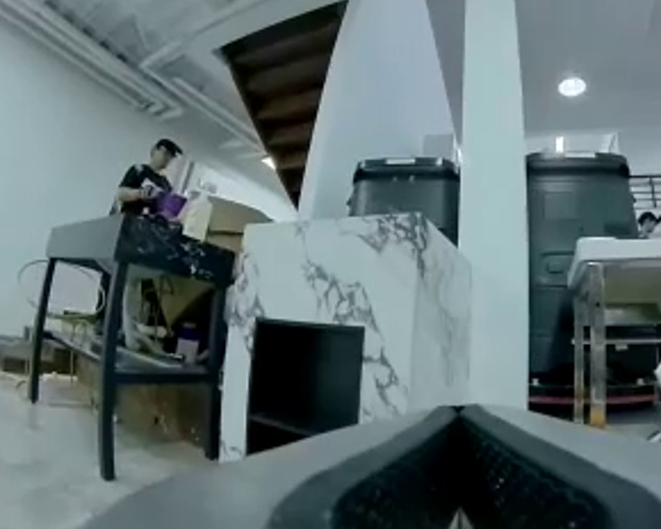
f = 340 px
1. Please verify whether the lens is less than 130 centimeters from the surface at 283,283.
Yes.
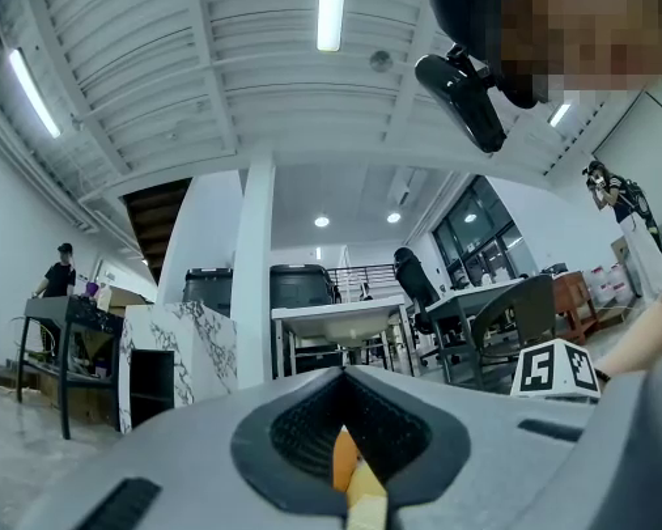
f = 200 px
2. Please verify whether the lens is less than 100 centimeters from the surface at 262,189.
No.
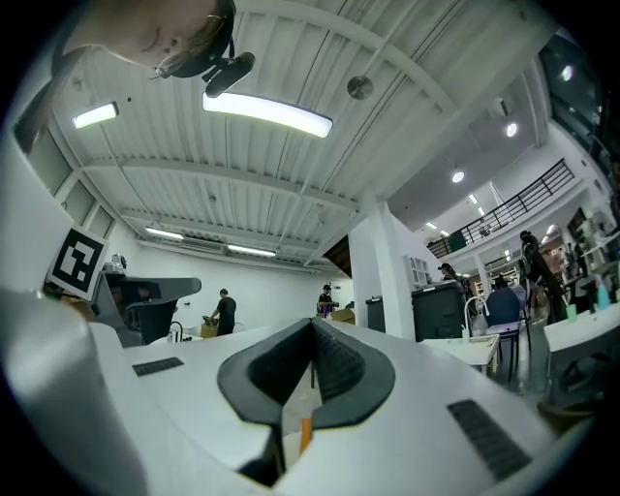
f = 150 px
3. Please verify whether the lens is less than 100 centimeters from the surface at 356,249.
No.
